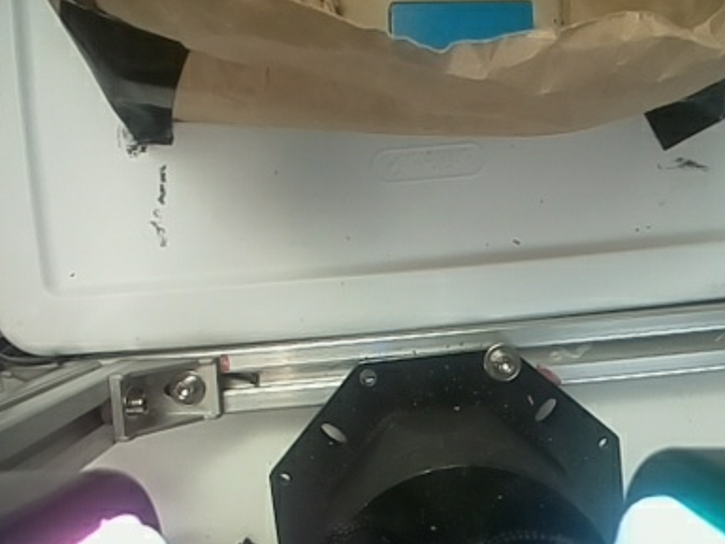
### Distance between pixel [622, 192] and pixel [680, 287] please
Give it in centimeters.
4.9 centimeters

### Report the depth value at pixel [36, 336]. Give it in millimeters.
292 millimeters

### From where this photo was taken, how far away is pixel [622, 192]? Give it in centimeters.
27.2 centimeters

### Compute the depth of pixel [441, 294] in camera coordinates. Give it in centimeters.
27.6 centimeters

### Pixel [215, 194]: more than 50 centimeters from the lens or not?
nope

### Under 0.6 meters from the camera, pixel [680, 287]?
yep

